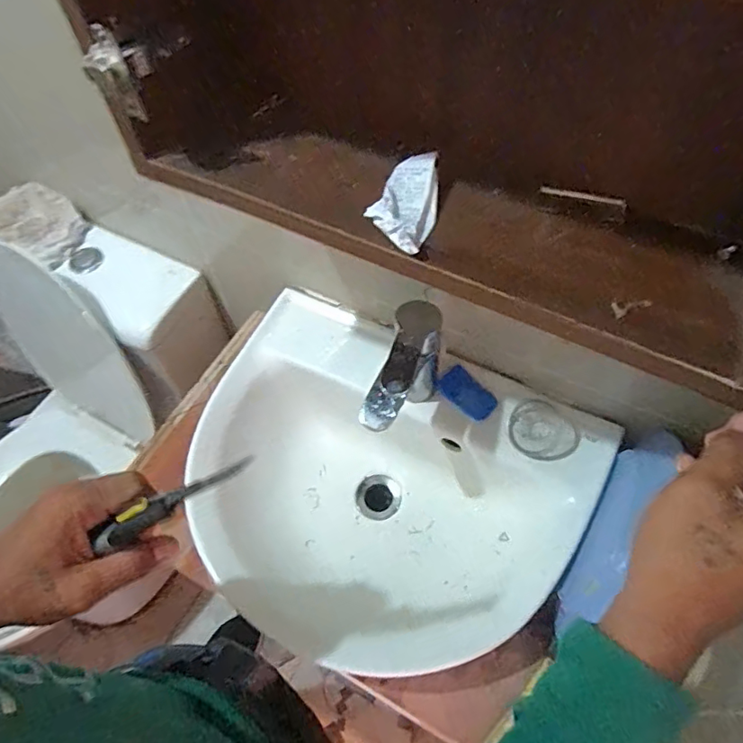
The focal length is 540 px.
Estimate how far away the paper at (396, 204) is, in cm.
40.2
